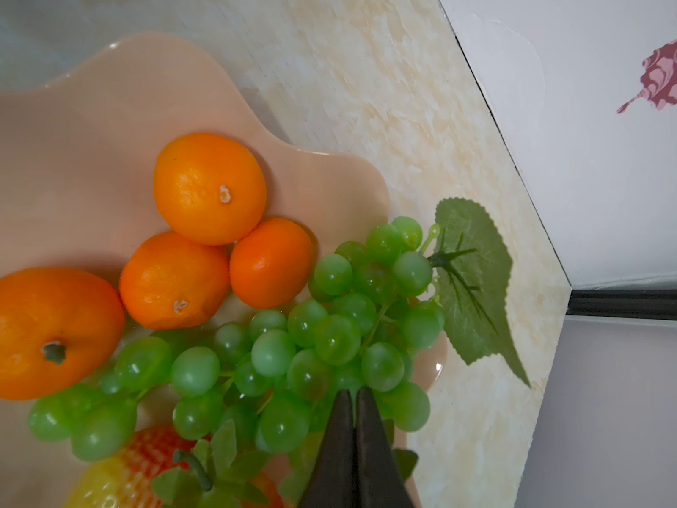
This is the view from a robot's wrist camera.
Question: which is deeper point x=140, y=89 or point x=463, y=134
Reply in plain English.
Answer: Point x=463, y=134 is further away.

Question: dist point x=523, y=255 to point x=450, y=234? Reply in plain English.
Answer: Around 31.4 centimeters, point to point.

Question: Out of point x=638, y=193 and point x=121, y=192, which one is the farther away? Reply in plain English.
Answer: point x=638, y=193

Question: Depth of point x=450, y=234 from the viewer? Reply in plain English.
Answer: Depth: 13.4 centimeters.

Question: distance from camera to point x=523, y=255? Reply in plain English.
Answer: It's about 37.5 centimeters away.

